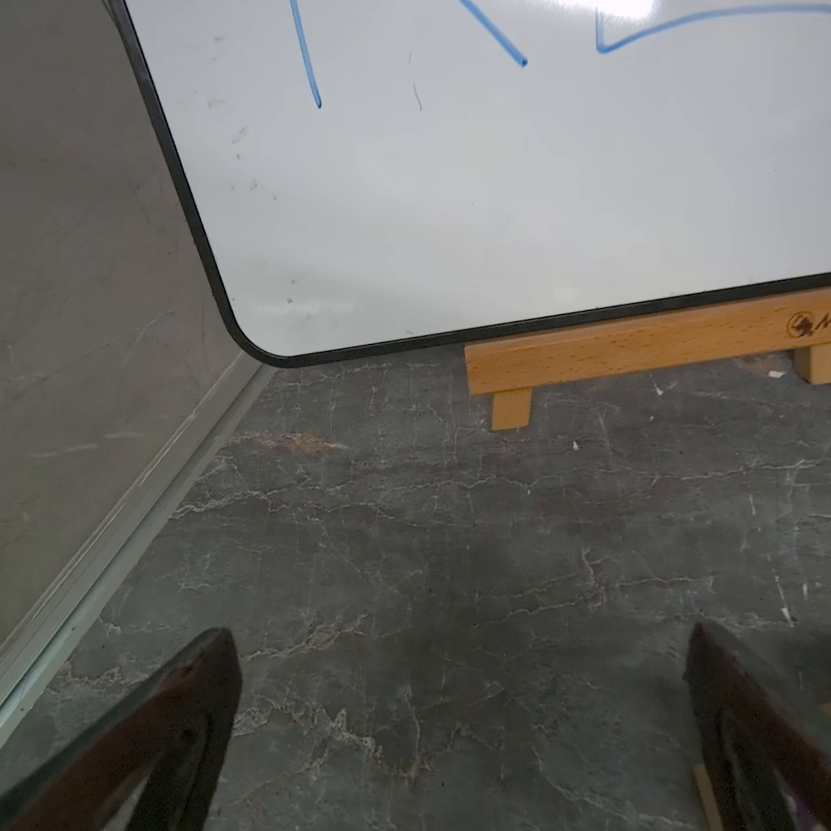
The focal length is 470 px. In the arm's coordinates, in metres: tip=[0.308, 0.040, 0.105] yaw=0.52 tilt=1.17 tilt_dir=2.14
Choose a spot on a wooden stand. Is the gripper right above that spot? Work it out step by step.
Wooden stand: at (814, 321)
Going straight down, the gripper lands at: (490, 725)
Error right in the image ≈ 0.139 m
Error up in the image ≈ 0.116 m
Image right, in the arm's axes = (cos(yaw), sin(yaw)) = (cos(0.52), sin(0.52)) = (0.868, 0.497)
Image up, in the arm's axes = (-sin(yaw), cos(yaw)) = (-0.497, 0.868)
Move = error right × image right + error up × image up = 0.139 × (0.868, 0.497) + 0.116 × (-0.497, 0.868) = (0.063, 0.170) m
Goal = tip + move = (0.308, 0.040) + (0.063, 0.170) = (0.371, 0.210) m
Distance to move = √(0.063² + 0.170²) = 0.181 m
Lined up (within 0.02 m)? 0.181 ≥ 0.02, so no
